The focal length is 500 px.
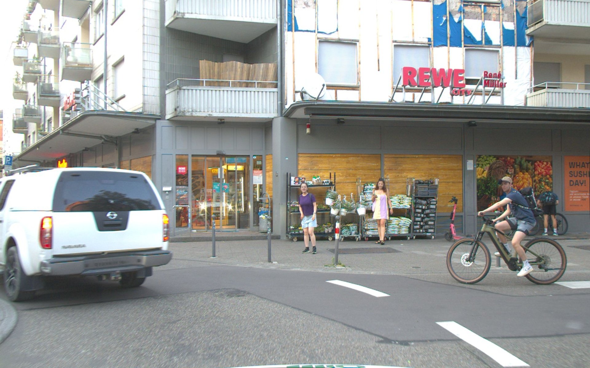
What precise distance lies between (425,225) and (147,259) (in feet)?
32.1

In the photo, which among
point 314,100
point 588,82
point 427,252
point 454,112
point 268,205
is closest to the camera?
point 427,252

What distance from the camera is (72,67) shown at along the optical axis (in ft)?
67.3

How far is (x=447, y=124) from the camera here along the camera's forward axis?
15650 millimetres

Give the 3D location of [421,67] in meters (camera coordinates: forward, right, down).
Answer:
(13.41, 3.28, -2.93)

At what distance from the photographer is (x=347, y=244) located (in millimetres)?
13007

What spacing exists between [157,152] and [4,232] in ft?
26.3

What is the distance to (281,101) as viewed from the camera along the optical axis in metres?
14.9

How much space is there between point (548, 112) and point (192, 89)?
10.4 meters

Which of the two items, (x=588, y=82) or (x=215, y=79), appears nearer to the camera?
(x=215, y=79)

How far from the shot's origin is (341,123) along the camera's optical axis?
1498 centimetres

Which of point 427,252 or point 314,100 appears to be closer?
point 427,252

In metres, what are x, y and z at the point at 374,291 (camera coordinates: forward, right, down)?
(7.32, 1.11, 1.55)

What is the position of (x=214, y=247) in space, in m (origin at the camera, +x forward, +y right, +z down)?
(11.46, -1.96, 1.46)

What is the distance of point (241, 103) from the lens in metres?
14.8

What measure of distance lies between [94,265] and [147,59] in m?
10.1

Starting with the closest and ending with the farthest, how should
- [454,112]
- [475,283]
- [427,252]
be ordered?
[475,283] < [427,252] < [454,112]

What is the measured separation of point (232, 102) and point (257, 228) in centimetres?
381

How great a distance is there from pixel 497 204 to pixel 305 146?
7.64 m

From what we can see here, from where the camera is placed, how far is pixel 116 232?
21.2ft

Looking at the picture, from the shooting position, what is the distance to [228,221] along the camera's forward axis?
51.0 feet

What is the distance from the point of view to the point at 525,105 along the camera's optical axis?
16242 mm
